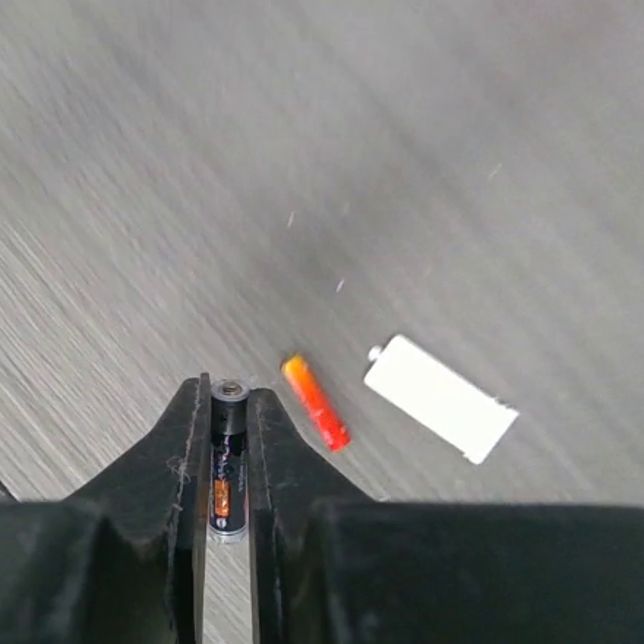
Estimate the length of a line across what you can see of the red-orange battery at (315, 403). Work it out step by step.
Physical size ≈ 4.4 cm
Opposite edges: (289, 359), (342, 447)
Size in the image = sqrt((342 - 289)^2 + (447 - 359)^2) = 103 px
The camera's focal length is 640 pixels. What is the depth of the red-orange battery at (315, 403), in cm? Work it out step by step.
Distance = focal length * physical size / size in the image = 640 * 4.4 / 103 = 27.3 cm
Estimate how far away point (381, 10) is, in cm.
25.7
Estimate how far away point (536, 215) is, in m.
0.260
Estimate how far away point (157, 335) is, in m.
0.275
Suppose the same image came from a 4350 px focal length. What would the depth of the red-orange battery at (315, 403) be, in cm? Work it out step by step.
Distance = focal length * physical size / size in the image = 4350 * 4.4 / 103 = 185.8 cm
